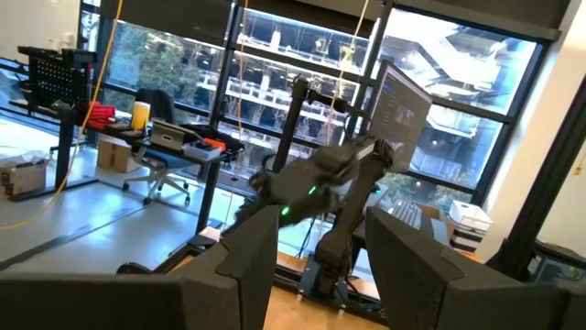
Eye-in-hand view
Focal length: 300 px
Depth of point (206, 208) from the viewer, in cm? 237.4cm
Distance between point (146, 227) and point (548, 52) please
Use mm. 4177mm
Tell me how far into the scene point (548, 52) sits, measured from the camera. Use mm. 2963mm
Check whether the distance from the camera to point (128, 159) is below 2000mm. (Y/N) N
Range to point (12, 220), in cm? 203.7cm
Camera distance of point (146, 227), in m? 2.446m
